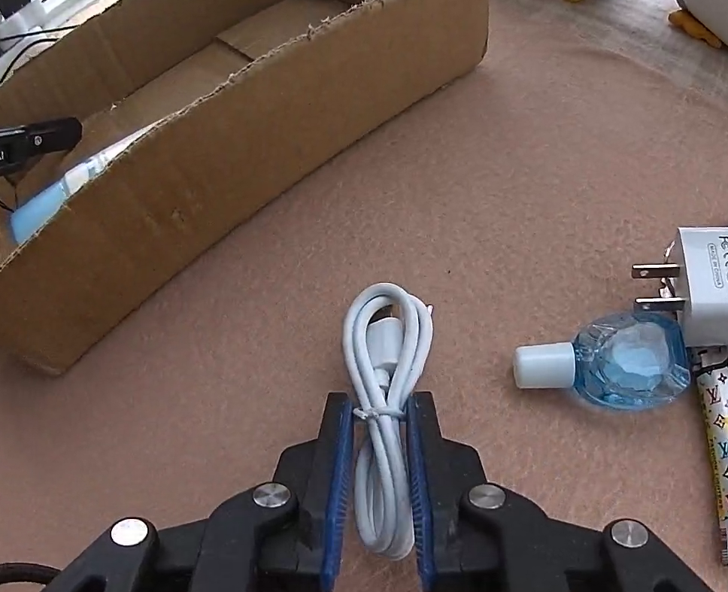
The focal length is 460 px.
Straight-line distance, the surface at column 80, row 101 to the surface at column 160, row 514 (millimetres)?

Approximately 241 millimetres

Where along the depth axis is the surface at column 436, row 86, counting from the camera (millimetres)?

Approximately 201 millimetres

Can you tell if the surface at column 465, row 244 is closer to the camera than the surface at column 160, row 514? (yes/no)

No

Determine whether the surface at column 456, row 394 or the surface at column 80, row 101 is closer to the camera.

The surface at column 456, row 394

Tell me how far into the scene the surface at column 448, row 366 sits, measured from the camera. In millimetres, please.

Approximately 143 millimetres

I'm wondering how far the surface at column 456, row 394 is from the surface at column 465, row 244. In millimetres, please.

Approximately 55 millimetres

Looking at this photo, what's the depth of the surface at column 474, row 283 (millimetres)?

Approximately 156 millimetres

